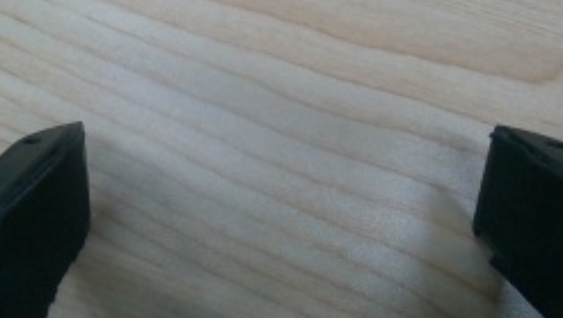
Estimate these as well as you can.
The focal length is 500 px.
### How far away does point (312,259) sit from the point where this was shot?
13.2 centimeters

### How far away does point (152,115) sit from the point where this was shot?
13.9 centimeters

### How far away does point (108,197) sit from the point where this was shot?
13.3 centimeters

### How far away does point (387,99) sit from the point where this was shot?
14.4 centimeters

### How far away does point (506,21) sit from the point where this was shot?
15.3 centimeters

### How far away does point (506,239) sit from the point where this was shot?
9.6 centimeters

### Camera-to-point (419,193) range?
13.8 centimeters

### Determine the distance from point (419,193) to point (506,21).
6.0 centimeters

